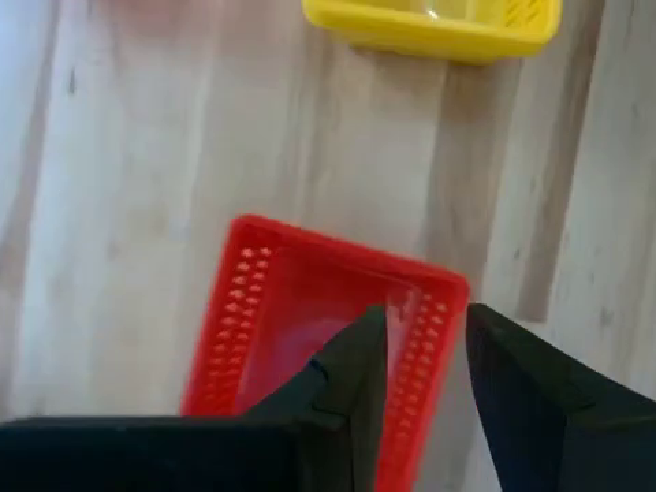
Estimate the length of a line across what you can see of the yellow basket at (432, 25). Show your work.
Actual span ~ 10.9 cm
Edge pixels: (331, 32), (556, 32)
Span in the image = 556 - 331 = 225 px
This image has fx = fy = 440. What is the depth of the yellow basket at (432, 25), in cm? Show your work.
Depth = focal length * actual span / span in the image = 440 * 10.9 / 225 = 21.3 cm
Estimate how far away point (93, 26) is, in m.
0.250
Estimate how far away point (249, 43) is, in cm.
25.6
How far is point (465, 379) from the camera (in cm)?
27.4
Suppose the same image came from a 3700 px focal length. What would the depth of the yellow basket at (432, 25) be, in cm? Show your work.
Depth = focal length * actual span / span in the image = 3700 * 10.9 / 225 = 179.2 cm
